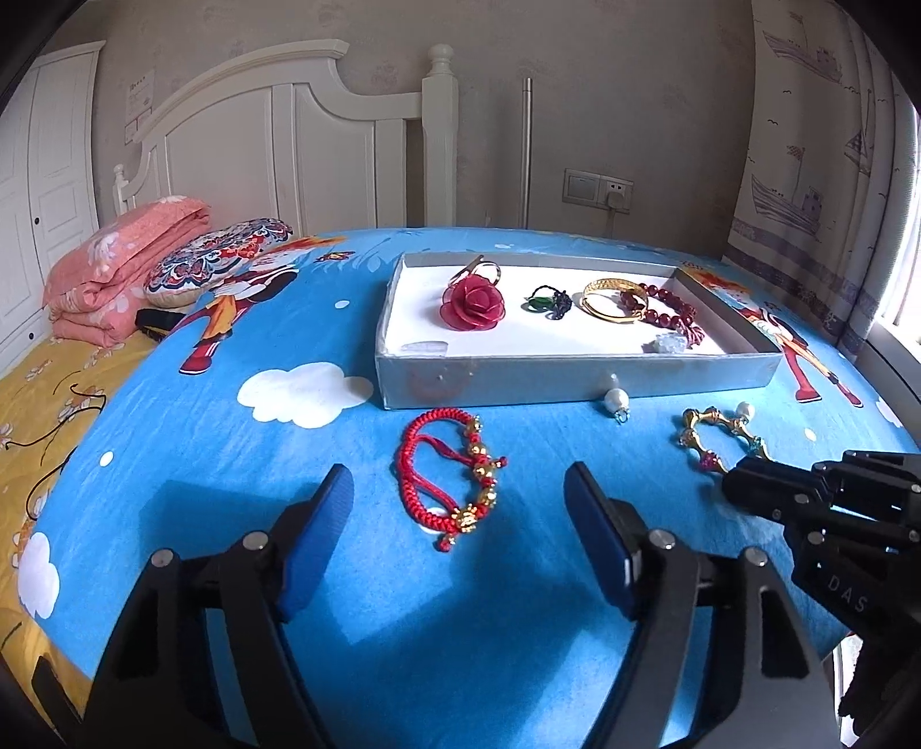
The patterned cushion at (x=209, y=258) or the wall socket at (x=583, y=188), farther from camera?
the wall socket
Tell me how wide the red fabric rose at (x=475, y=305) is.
~1.6 inches
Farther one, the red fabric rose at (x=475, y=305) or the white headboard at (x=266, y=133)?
the white headboard
